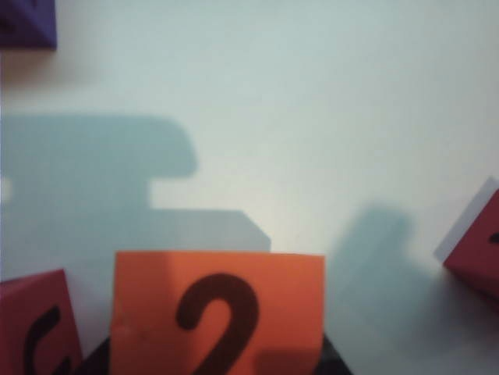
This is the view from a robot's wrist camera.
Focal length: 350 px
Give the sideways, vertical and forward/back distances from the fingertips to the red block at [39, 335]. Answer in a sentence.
For the jaws to reach the red block at [39, 335], they need to travel 6.1 centimetres left, 1.8 centimetres down and 1.2 centimetres forward.
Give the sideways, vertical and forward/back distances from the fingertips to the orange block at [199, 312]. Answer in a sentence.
For the jaws to reach the orange block at [199, 312], they need to travel 0.4 centimetres left, 1.4 centimetres up and 0.6 centimetres back.
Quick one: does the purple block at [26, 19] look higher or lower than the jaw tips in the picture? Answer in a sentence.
In the picture, the purple block at [26, 19] appears higher than the jaw tips.
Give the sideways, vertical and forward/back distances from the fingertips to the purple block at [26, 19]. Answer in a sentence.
For the jaws to reach the purple block at [26, 19], they need to travel 7.3 centimetres left, 7.1 centimetres up and 7.4 centimetres forward.
